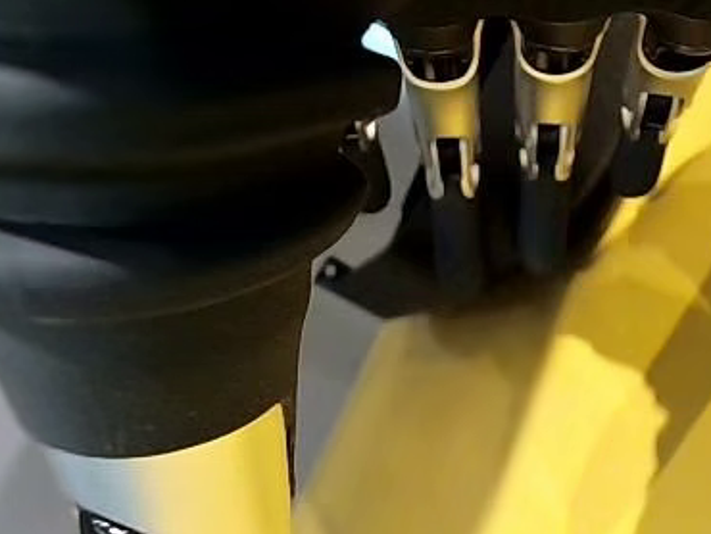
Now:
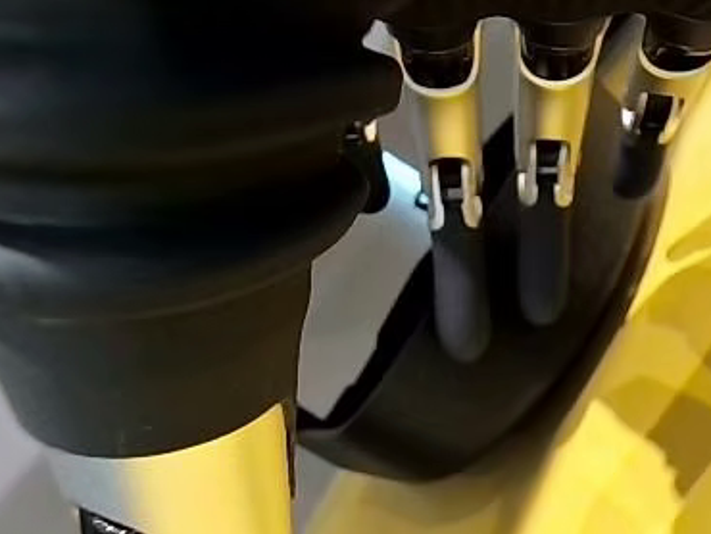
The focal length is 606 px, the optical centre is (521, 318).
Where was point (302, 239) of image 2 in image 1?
on the gripper
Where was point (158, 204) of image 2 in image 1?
on the gripper
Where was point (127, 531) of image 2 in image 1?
on the gripper
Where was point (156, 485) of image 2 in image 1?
on the gripper
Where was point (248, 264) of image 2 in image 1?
on the gripper
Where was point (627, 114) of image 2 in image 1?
on the gripper
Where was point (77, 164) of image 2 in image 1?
on the gripper
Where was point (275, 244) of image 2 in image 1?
on the gripper
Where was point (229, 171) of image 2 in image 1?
on the gripper
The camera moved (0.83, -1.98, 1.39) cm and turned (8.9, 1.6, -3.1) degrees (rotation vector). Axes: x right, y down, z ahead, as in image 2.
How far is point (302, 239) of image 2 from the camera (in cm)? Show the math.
In image 1: it moves with the camera, so can't triangulate
Estimated depth ≈ 5.9 cm
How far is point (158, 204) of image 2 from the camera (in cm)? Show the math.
In image 1: it moves with the camera, so can't triangulate
Estimated depth ≈ 5.1 cm
